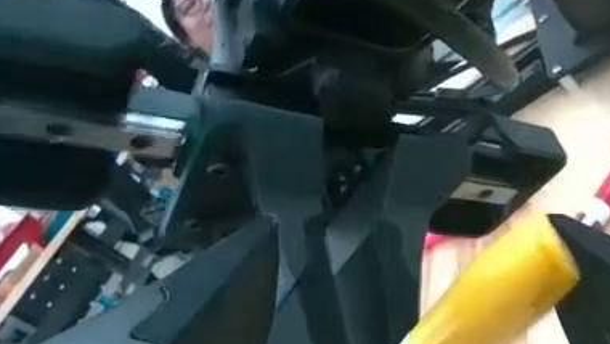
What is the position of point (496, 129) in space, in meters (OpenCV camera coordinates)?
(0.068, -0.015, 0.178)

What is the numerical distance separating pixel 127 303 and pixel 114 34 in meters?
0.08

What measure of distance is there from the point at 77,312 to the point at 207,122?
3695mm

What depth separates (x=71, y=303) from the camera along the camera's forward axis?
344.1 centimetres

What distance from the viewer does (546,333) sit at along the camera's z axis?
1.060 feet

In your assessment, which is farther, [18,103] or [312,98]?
[312,98]

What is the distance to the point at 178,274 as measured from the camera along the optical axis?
8.2 centimetres

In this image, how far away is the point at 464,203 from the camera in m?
0.19

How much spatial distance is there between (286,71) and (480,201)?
89 mm

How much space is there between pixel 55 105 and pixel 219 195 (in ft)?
0.15

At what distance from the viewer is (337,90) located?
0.500 feet

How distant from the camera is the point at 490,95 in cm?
50.7

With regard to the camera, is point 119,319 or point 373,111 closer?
point 119,319

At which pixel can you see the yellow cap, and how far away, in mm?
(503, 293), 82 mm

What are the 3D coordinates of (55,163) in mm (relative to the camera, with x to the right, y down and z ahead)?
(-68, -3, 150)

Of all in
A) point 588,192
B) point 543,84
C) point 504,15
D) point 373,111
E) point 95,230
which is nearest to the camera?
point 373,111

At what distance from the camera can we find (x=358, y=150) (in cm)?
16.5

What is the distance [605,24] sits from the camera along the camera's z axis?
0.42 meters
